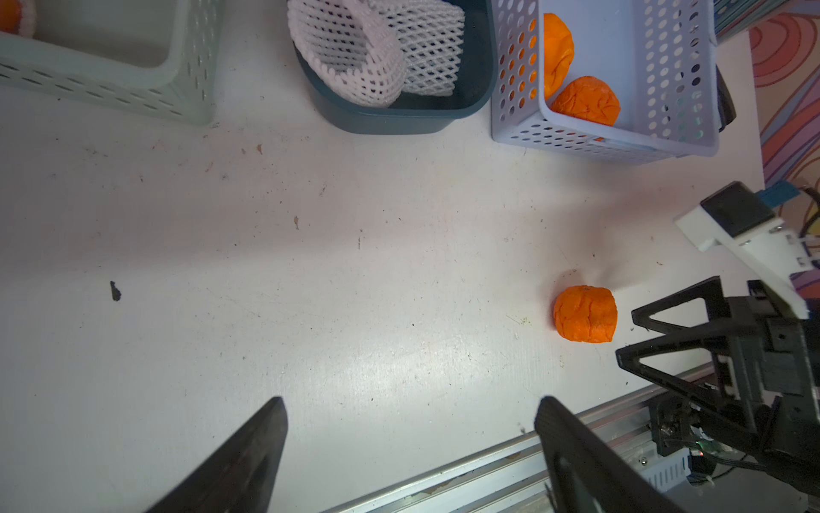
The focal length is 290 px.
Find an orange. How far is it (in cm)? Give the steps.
Position in the image: (585, 312)
Edge pixels: (582, 341), (588, 286)
Apparent size = sqrt((588 - 582)**2 + (341 - 286)**2) = 55 px
Real size ~ 5.6 cm
Depth = focal length * real size / apparent size = 290 * 5.6 / 55 = 29.5 cm
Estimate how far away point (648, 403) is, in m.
0.381
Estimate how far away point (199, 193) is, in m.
0.223
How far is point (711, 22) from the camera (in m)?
0.323
